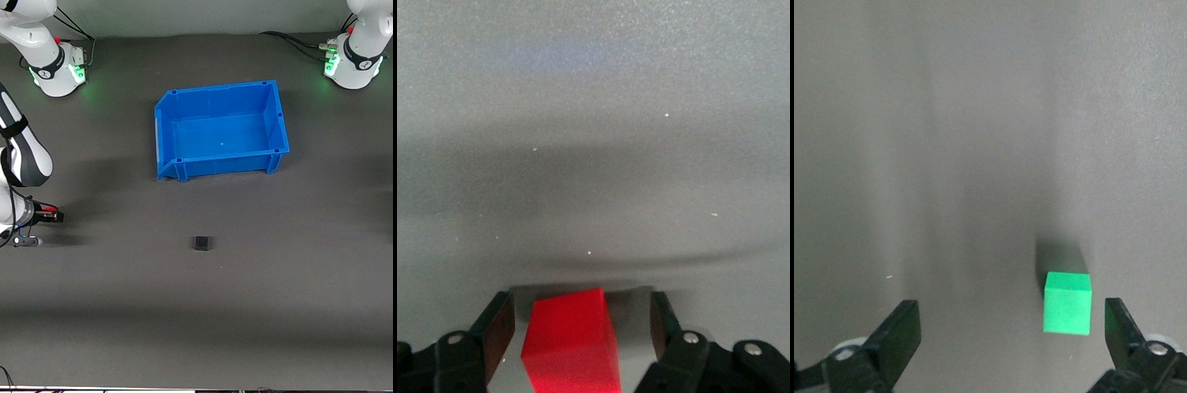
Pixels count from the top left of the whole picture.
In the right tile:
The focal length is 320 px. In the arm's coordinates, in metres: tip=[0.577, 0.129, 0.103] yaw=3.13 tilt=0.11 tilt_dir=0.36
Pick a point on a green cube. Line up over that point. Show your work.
Green cube: at (1067, 304)
Going straight down, the gripper lands at: (1034, 256)
Error right in the picture ≈ 0.028 m
Error up in the picture ≈ -0.027 m
Picture right, in the arm's axes = (cos(yaw), sin(yaw)) = (cos(3.13), sin(3.13)) = (-1.000, 0.012)
Picture up, in the arm's axes = (-sin(yaw), cos(yaw)) = (-0.012, -1.000)
Move = error right × picture right + error up × picture up = 0.028 × (-1.000, 0.012) + (-0.027) × (-0.012, -1.000) = (-0.028, 0.027) m
Goal = tip + move = (0.577, 0.129) + (-0.028, 0.027) = (0.549, 0.156) m
Length of the move = √((-0.028)² + 0.027²) = 0.039 m
Lined up already (within 0.02 m)? 0.039 ≥ 0.02, so no
